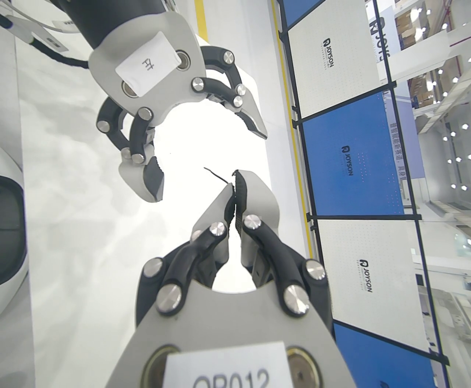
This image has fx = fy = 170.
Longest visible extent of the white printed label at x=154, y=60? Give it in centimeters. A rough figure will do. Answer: around 4 centimeters
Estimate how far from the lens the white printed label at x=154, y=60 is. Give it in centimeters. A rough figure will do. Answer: I'd say 11 centimeters.
